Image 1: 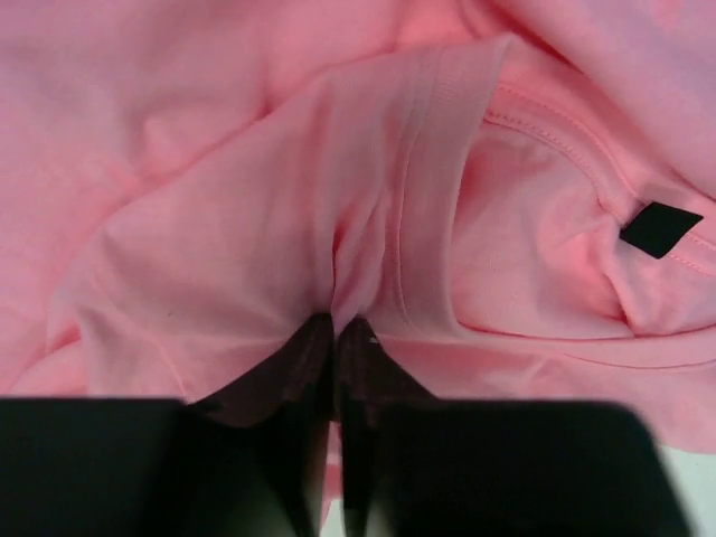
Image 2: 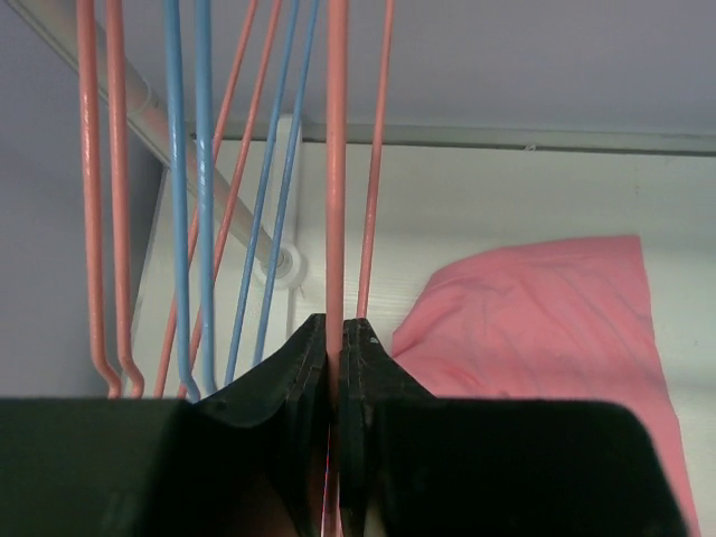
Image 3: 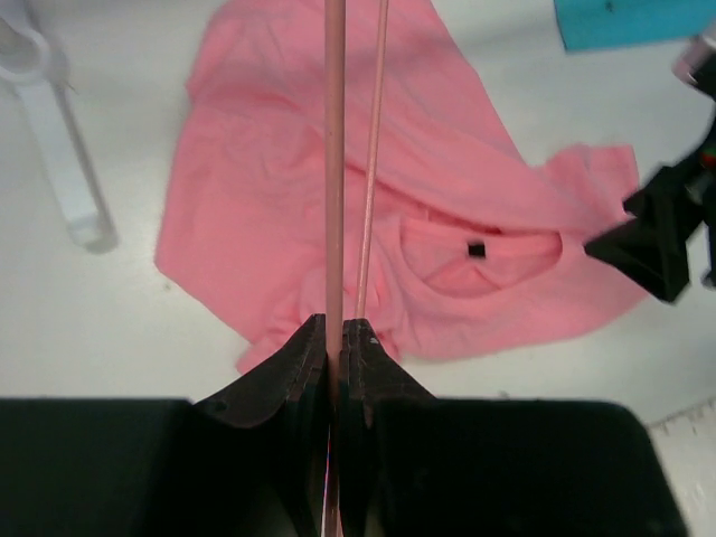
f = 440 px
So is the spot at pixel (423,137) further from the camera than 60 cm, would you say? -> Nope.
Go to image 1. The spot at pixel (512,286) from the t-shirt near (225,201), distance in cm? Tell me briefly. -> About 9.2 cm.
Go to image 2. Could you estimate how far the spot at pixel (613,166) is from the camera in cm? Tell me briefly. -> Approximately 50.9 cm.
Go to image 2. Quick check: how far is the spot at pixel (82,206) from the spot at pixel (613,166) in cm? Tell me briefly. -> roughly 60.1 cm
